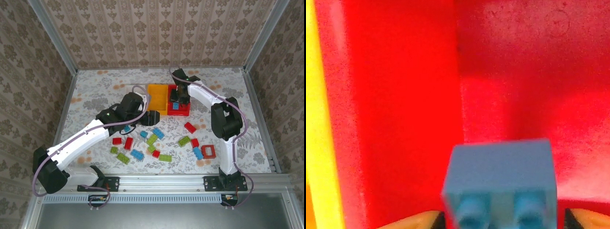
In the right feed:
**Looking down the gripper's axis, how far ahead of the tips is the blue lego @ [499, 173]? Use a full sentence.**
The along-axis distance from the fingertips to the blue lego @ [499, 173] works out to 0.8 cm.

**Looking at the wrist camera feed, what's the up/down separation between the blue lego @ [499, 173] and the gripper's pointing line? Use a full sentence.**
The up/down move of the end effector in its own frame that lines it up with the blue lego @ [499, 173] is 1.4 cm up.

